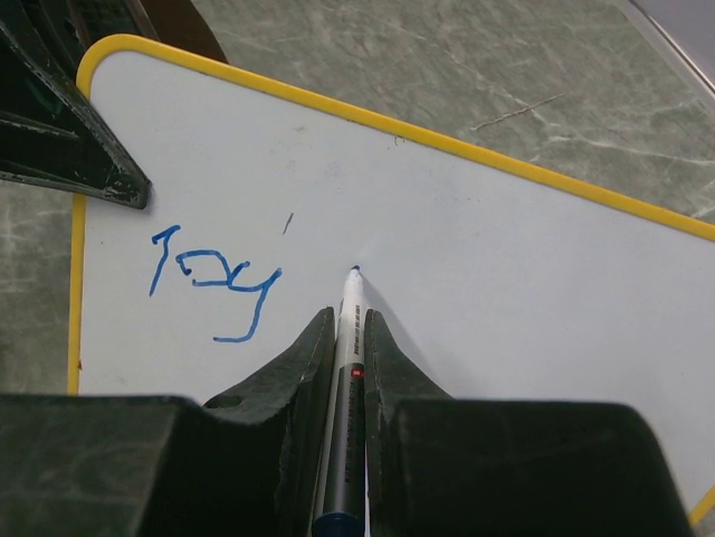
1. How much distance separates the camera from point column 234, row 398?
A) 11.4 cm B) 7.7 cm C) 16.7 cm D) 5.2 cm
B
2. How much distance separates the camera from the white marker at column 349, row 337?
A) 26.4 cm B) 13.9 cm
B
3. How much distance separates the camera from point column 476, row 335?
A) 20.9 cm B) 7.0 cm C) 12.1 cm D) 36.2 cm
A
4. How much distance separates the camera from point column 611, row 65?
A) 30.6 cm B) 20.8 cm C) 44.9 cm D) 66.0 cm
C
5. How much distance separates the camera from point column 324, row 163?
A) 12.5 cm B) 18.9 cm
B
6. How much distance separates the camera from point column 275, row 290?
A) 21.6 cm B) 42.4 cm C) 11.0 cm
A
